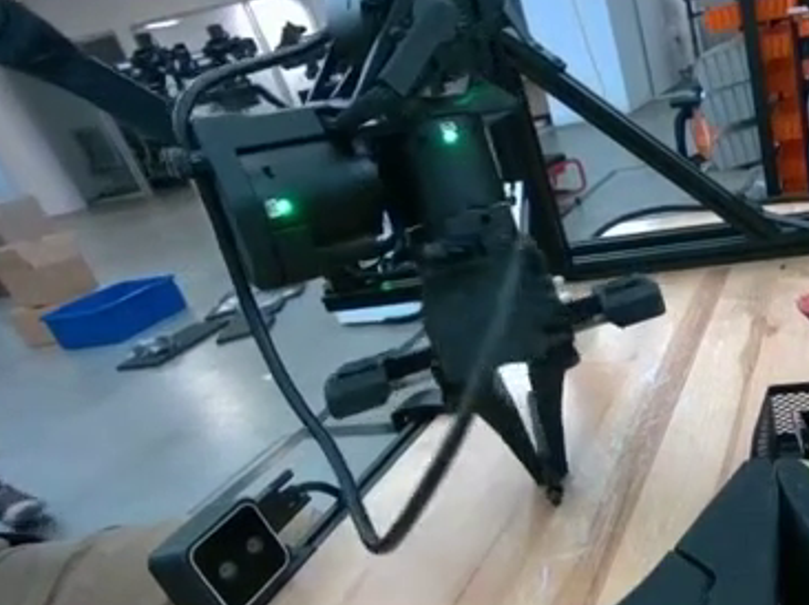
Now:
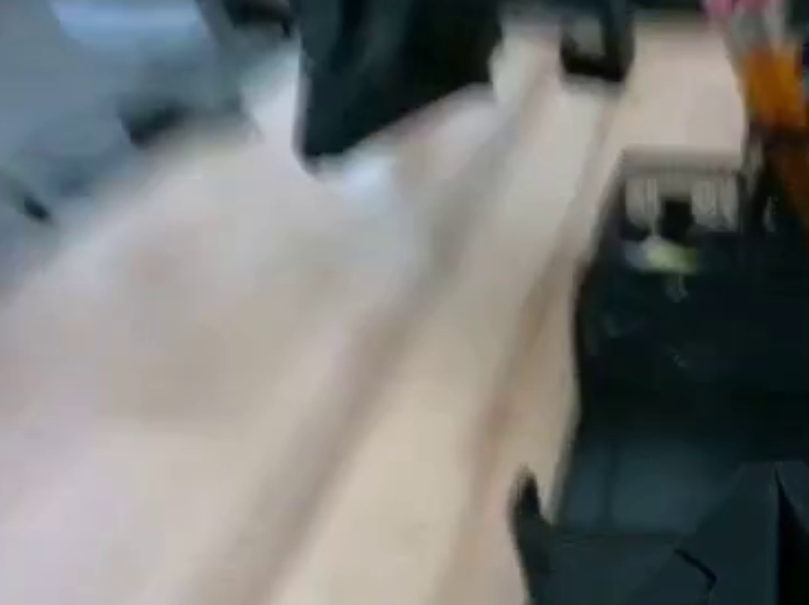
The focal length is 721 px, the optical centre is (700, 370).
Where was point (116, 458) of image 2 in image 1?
out of view
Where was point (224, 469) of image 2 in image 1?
out of view
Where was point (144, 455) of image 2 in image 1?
out of view
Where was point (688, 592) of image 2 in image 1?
on the gripper
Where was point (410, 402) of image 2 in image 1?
out of view
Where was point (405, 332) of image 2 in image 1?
[597, 560]
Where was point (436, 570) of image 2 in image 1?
out of view
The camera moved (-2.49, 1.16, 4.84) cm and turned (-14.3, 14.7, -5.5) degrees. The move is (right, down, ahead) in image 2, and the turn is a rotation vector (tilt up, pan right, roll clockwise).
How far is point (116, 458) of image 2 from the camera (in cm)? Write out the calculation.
Same point in image 1: out of view, so can't triangulate
Depth ≈ 22.7 cm
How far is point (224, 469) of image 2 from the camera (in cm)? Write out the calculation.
Same point in image 1: out of view, so can't triangulate
Depth ≈ 22.5 cm
